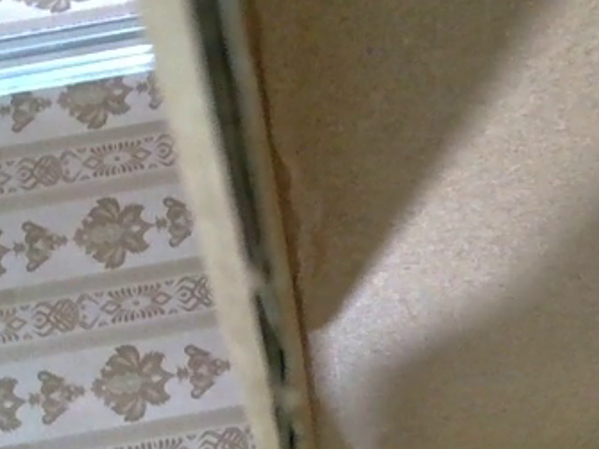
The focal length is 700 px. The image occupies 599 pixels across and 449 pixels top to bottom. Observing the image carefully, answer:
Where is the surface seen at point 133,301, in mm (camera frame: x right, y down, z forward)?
(-154, 72, 647)

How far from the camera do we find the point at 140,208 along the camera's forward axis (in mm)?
667

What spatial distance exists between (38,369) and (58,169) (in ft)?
0.624

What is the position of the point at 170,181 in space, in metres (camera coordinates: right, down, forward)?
(-0.123, -0.041, 0.673)

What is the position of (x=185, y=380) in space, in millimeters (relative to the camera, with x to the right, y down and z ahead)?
(-104, 141, 631)

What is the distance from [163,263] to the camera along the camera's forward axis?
655 millimetres

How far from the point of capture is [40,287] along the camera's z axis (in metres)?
0.650

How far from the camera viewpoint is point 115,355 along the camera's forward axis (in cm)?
63.6

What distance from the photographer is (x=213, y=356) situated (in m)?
0.635

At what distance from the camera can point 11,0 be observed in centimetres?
61.8

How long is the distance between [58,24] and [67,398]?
34.8cm

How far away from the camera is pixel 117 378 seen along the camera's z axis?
24.85 inches

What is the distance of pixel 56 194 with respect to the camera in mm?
670

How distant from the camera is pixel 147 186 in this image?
67.1 centimetres

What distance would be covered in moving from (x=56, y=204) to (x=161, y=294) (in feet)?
0.443
